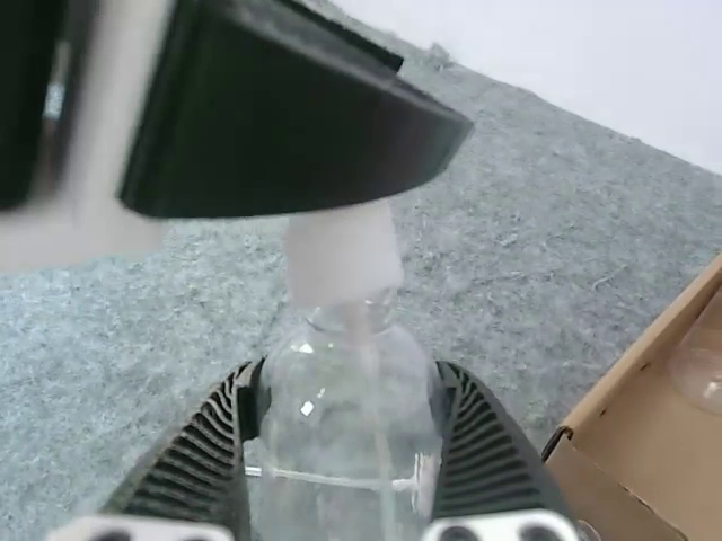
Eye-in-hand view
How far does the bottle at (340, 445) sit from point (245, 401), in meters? ~0.024 meters
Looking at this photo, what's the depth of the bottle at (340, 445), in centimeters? ~11.9 centimeters
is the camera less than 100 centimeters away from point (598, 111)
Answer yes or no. yes
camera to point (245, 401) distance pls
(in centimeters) ~11.5 centimeters
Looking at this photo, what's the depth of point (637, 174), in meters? ~0.444 meters
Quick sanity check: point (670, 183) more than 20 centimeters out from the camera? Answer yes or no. yes
